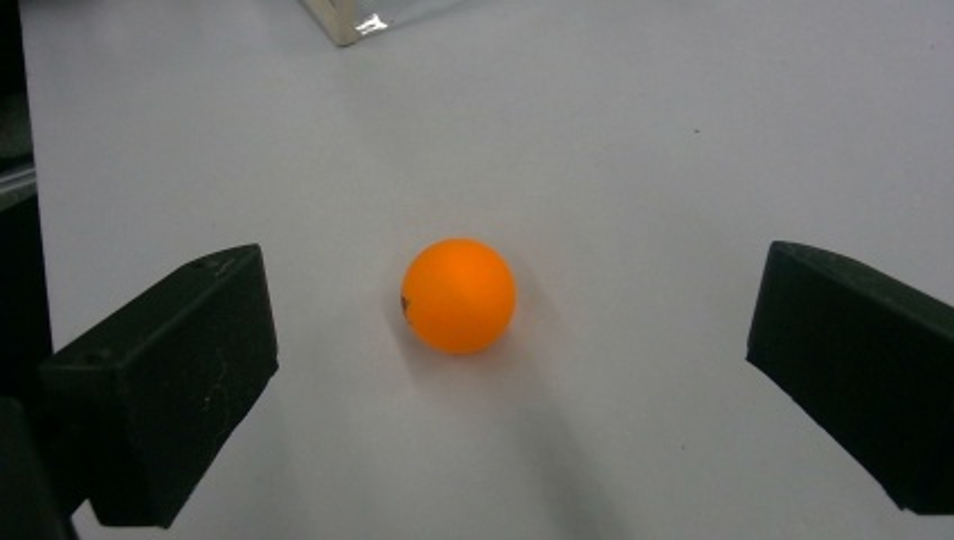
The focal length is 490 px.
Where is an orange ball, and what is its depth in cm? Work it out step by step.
Location: (457, 286)
Edges: (419, 255), (498, 335)
Apparent size = sqrt((498 - 419)**2 + (335 - 255)**2) = 112 px
Physical size ~ 3.8 cm
Distance from the camera = focal length * physical size / apparent size = 490 * 3.8 / 112 = 16.6 cm
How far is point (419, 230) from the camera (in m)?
0.212
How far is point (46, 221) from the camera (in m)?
0.218
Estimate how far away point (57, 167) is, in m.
0.234
